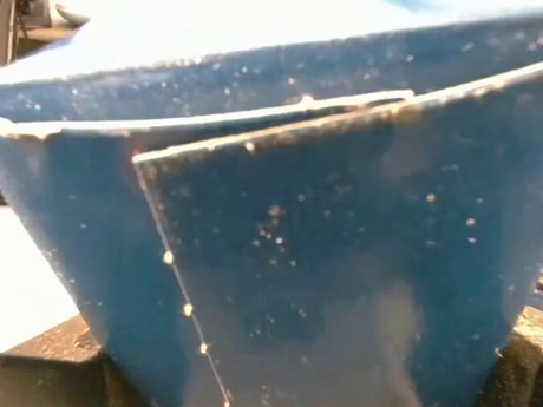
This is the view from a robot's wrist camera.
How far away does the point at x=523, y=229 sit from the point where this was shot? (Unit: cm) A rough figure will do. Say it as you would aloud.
Five centimetres.
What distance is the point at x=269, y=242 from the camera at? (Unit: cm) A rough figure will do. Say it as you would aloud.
Five centimetres.
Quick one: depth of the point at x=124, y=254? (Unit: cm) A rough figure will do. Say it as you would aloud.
Five centimetres.
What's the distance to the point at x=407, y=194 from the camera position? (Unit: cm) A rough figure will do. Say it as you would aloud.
Five centimetres.
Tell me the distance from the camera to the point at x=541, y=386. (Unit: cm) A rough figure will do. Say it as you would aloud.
Six centimetres.
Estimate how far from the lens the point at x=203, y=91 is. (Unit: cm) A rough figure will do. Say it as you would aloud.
Four centimetres.
